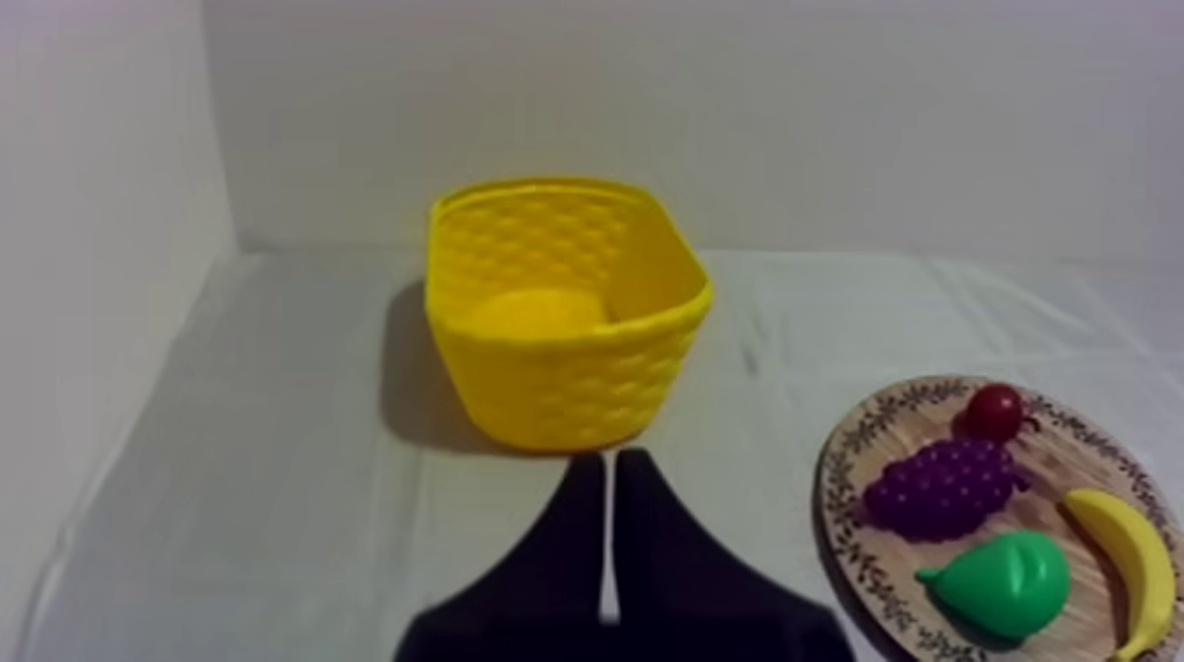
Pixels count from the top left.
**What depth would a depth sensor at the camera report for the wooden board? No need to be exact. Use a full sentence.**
The range from the camera to the wooden board is 472 mm.

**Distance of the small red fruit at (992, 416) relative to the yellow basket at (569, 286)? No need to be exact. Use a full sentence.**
The direct distance between the yellow basket at (569, 286) and the small red fruit at (992, 416) works out to 393 mm.

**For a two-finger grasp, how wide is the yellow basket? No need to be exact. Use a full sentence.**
From the image, the width of the yellow basket is estimated at 174 mm.

